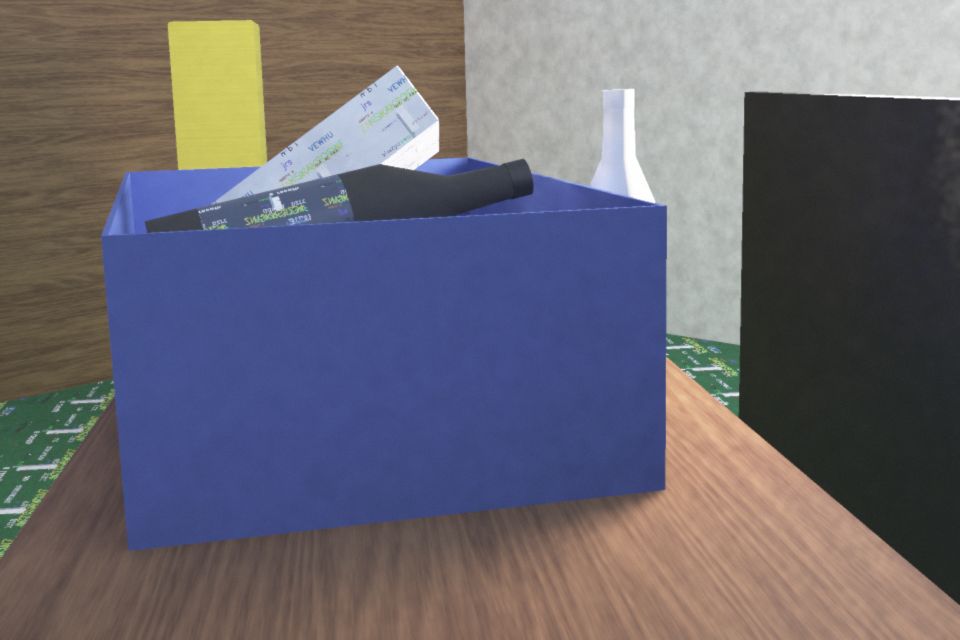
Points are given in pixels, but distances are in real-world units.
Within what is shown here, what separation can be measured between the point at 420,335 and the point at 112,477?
12.55 inches

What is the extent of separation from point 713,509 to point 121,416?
1.406ft

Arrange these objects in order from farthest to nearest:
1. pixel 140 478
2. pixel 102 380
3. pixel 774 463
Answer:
1. pixel 102 380
2. pixel 774 463
3. pixel 140 478

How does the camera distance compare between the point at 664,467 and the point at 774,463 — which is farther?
the point at 774,463

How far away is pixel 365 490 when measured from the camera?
2.901 ft

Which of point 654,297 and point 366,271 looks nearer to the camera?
point 366,271

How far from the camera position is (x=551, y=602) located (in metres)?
0.752

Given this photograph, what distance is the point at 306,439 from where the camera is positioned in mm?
866

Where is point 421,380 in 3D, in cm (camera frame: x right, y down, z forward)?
(-4.2, 4.3, 87.9)

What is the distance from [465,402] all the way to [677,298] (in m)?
3.613

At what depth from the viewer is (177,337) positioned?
32.69 inches

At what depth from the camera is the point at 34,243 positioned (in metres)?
3.765

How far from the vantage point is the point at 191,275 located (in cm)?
82.5

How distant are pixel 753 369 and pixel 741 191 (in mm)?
2661

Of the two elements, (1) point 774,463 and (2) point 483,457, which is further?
(1) point 774,463

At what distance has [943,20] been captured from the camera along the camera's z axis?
11.799 ft

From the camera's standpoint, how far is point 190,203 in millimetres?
1396

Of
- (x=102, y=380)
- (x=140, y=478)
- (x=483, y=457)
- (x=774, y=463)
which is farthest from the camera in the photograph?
(x=102, y=380)

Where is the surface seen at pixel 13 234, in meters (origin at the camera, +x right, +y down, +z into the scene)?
(-1.416, -0.260, 3.714)

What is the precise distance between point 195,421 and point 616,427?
1.018 feet

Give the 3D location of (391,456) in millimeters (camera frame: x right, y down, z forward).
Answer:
(-64, 99, 884)

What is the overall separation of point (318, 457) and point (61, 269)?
3.211 meters

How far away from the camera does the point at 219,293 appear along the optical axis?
0.832 metres
